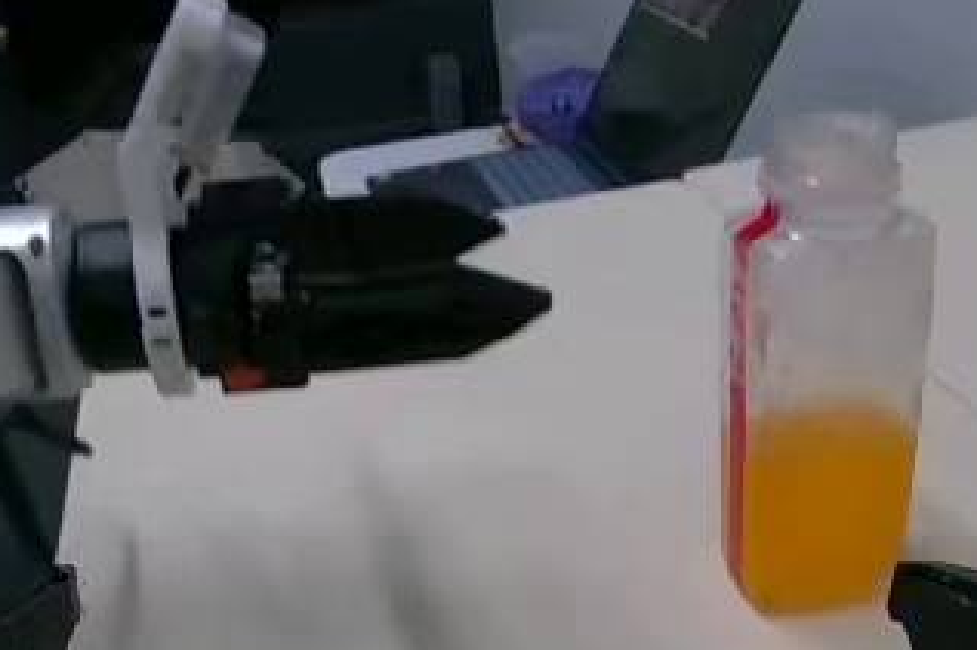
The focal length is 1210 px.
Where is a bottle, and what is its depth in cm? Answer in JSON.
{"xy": [827, 272], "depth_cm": 34.6}
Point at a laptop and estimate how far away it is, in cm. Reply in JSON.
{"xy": [704, 32], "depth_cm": 112.1}
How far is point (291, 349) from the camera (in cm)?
36.5
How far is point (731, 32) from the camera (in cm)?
107.9
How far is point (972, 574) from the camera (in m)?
0.095
